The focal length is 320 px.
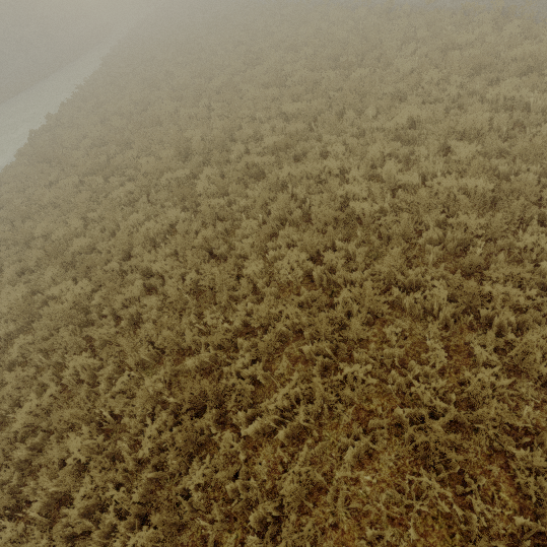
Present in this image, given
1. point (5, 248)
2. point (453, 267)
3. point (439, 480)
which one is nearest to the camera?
point (439, 480)

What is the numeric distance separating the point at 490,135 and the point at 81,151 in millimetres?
15849

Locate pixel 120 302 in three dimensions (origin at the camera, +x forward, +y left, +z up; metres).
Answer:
(7.06, 3.30, -0.62)

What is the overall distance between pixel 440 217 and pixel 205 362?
5.22 metres

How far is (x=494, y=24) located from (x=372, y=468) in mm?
14466

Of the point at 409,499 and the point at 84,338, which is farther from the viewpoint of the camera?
the point at 84,338

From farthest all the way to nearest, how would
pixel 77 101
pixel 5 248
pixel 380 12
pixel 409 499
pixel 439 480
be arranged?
pixel 77 101 > pixel 380 12 > pixel 5 248 > pixel 439 480 > pixel 409 499

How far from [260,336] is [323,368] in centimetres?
126

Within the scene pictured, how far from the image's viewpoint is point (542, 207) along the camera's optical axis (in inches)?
228

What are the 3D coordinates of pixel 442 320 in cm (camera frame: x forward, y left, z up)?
(508, -265, -72)

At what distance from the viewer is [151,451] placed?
5.28m

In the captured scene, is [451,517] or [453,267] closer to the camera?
[451,517]

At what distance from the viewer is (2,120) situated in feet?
95.2

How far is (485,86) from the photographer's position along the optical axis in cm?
886

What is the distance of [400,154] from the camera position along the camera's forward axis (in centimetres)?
810

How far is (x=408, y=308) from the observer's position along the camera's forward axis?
17.6ft

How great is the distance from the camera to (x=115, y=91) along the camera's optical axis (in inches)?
830

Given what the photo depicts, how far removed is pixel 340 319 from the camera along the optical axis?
17.8ft

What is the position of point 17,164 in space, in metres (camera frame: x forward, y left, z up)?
(16.67, 13.19, 5.63)

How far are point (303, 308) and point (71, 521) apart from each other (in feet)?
15.1
